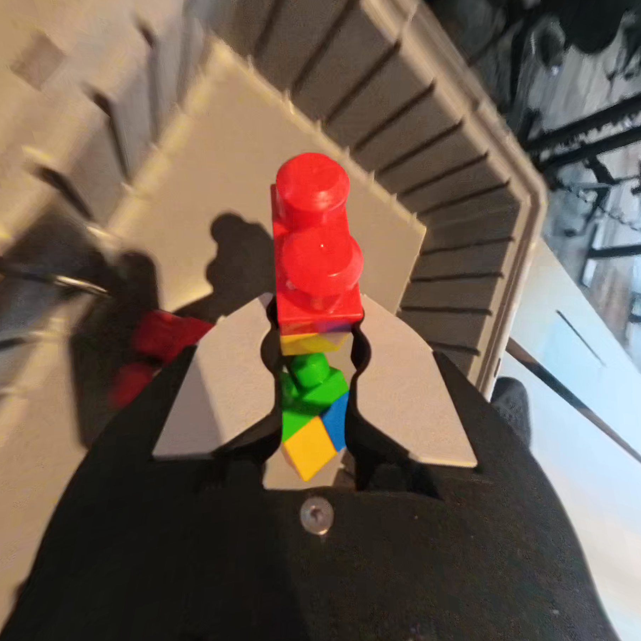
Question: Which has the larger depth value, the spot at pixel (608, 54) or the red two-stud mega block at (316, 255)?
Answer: The spot at pixel (608, 54).

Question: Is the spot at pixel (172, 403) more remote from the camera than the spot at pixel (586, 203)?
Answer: Nope.

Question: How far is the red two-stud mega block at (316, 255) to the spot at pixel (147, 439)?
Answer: 6.5 centimeters.

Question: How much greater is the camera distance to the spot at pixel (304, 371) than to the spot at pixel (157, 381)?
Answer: 12.5 centimeters.

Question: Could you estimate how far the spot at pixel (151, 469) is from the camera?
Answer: 5.9 centimeters.

